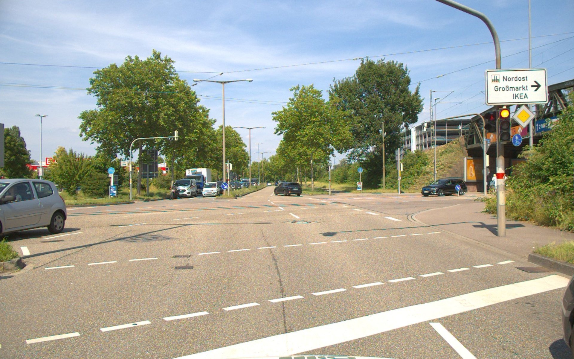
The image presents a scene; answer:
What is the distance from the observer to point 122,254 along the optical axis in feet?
31.6

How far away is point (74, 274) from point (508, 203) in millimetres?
14967

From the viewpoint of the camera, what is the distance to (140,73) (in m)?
46.3

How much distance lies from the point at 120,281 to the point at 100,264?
5.13ft

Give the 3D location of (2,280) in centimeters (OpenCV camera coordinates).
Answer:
(-436, 150, 729)

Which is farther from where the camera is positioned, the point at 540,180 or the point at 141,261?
the point at 540,180

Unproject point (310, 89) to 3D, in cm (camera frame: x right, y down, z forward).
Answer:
(235, -1047, 6066)

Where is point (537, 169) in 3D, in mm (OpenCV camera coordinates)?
(8993, -233, 17624)

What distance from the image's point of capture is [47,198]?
13192mm

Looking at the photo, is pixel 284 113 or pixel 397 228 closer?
pixel 397 228

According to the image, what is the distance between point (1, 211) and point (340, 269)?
8514 mm

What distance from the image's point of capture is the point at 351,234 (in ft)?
43.1

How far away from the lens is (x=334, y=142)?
57387 mm

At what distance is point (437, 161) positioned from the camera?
59.5 meters

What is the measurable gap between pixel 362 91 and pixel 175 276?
60.3 metres

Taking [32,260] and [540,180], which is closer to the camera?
[32,260]

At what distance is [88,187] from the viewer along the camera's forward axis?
56.7m

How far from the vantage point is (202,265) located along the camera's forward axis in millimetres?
8505

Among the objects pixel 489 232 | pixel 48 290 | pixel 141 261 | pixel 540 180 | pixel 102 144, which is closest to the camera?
pixel 48 290

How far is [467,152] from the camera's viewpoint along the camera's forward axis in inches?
2327

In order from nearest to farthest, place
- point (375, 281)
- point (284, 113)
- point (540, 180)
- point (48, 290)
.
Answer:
point (48, 290)
point (375, 281)
point (540, 180)
point (284, 113)

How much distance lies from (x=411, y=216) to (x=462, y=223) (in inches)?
138

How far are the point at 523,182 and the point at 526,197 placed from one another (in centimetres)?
182
